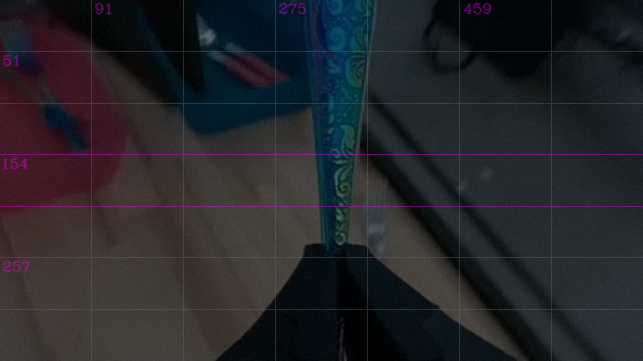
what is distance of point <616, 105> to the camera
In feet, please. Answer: 9.0
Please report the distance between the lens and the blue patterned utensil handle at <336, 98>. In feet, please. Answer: 0.4
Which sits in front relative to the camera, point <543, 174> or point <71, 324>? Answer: point <71, 324>
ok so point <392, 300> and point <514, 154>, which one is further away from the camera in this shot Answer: point <514, 154>
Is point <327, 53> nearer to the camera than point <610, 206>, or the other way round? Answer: point <327, 53>
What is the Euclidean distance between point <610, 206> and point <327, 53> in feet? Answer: 7.9
